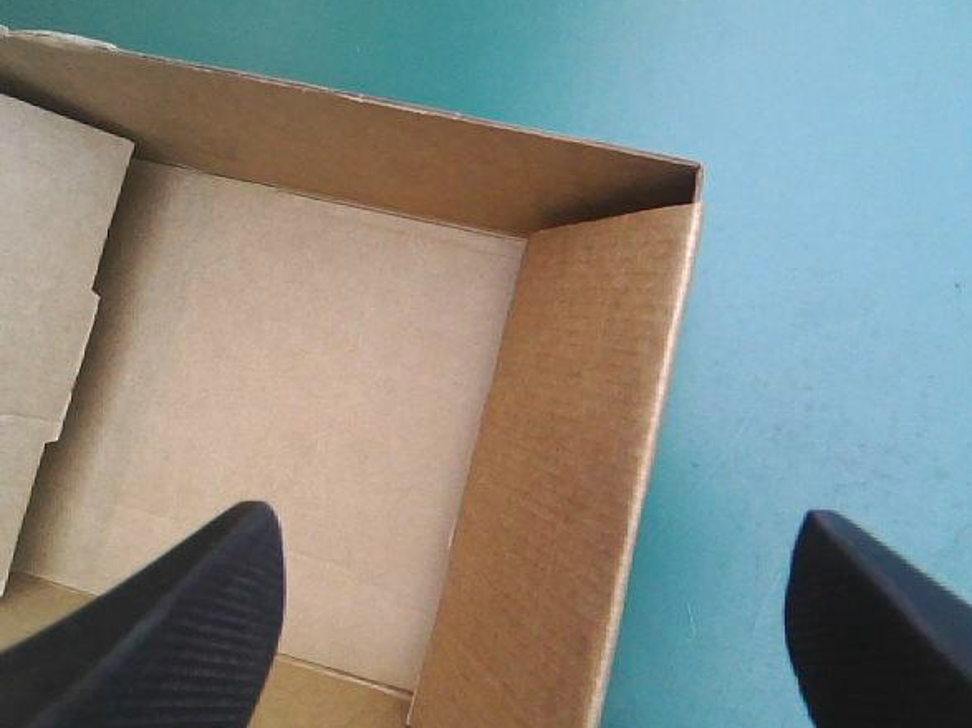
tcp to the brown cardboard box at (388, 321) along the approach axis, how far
212 millimetres
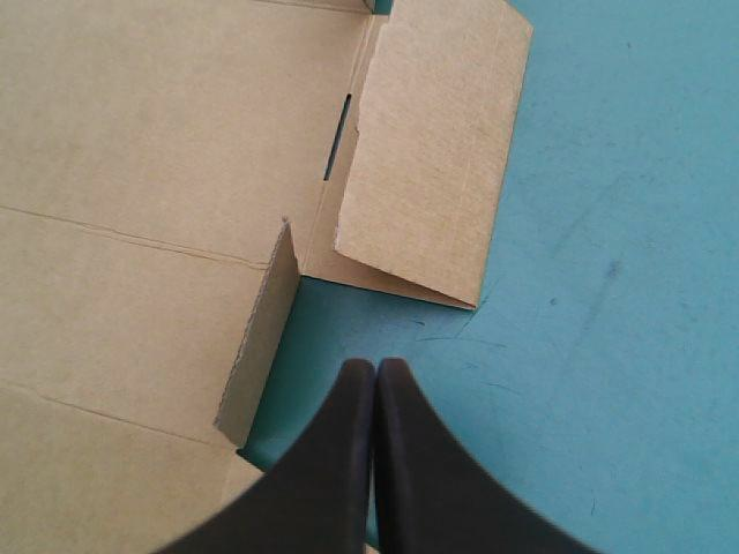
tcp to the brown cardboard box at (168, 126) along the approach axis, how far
273 millimetres
